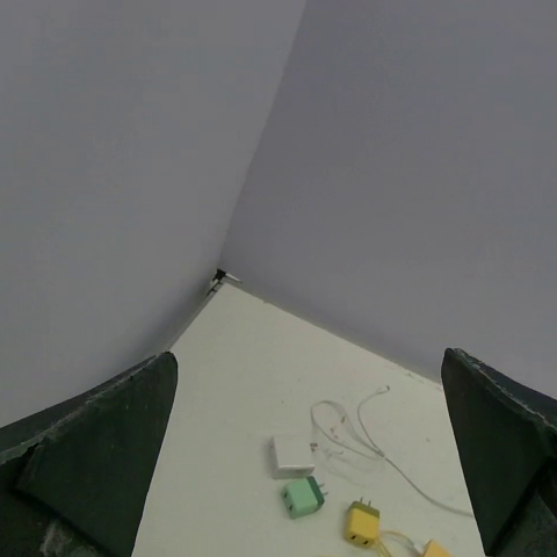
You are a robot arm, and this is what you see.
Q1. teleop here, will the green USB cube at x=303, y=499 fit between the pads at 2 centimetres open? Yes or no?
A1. No

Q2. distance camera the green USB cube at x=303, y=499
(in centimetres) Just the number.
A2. 59.1

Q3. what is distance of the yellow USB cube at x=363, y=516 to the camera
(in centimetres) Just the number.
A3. 60.4

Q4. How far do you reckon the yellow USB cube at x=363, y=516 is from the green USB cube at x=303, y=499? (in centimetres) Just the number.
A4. 8.6

